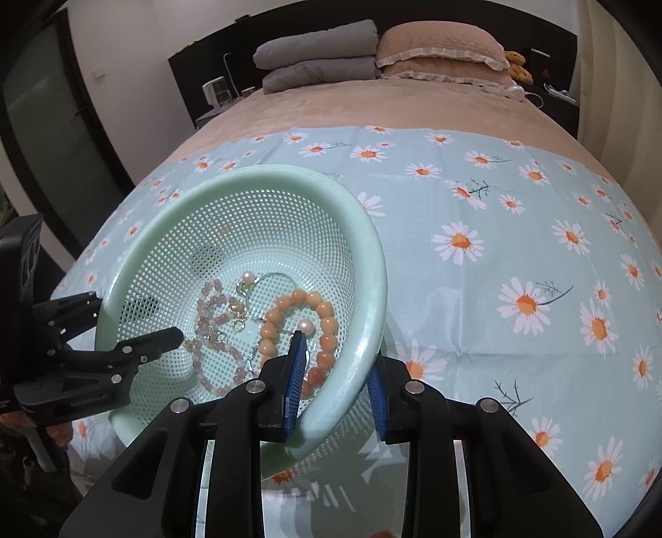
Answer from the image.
<question>What distance is point column 192, row 97 from the camera at? No need to be exact.</question>
<answer>1513 mm</answer>
<question>distance camera point column 257, row 186
No need to be exact.</question>
<answer>182 mm</answer>
<question>How far is it from point column 192, row 97 over to point column 392, row 270? No need to be exact.</question>
<answer>2309 mm</answer>
<question>Tell me how far into the scene point column 273, row 209 sits, measured from the camera. No need to be exact.</question>
<answer>191 mm</answer>
<question>Compare the depth of point column 337, row 144 and point column 413, row 197; which is closer to the camera?</question>
<answer>point column 413, row 197</answer>
<question>camera distance: point column 466, row 331 less than point column 392, row 270? Answer yes or no.</question>
<answer>yes</answer>
